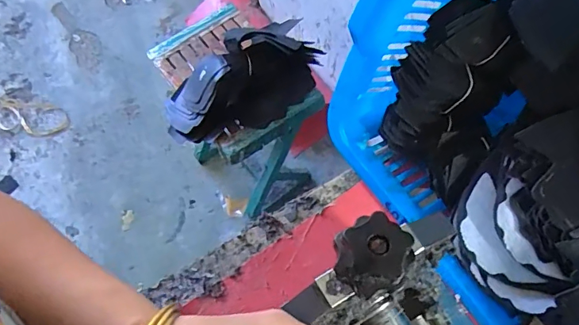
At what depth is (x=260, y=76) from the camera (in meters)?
0.878

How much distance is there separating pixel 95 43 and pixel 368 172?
144.5 cm

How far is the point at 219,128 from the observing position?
884mm

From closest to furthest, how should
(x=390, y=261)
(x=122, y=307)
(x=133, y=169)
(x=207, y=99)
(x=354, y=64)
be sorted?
(x=390, y=261)
(x=122, y=307)
(x=354, y=64)
(x=207, y=99)
(x=133, y=169)

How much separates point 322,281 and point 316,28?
3.561 ft

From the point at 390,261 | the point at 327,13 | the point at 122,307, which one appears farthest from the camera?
the point at 327,13

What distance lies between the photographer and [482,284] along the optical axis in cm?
50.9

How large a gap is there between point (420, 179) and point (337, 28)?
68.3cm

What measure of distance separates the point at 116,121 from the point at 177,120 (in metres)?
0.692

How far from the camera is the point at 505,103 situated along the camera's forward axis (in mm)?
558

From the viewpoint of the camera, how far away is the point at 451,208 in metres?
0.522

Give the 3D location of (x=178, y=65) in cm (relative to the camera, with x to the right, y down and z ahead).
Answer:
(-25.0, -21.8, 100.2)

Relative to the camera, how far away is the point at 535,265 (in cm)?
47.3

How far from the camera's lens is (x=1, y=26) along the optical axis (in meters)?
1.655

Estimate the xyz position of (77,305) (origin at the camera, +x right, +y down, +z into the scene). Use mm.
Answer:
(-125, 84, 262)

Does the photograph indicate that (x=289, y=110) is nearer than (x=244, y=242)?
No

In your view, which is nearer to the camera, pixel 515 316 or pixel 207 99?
pixel 515 316

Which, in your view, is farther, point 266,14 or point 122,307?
point 266,14

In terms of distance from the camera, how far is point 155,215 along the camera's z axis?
1383 millimetres

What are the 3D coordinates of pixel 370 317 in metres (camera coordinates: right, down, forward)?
(0.058, 0.111, 0.319)

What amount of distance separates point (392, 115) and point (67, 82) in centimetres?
137.5

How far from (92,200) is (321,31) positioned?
880 mm

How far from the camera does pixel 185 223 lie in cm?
135.9
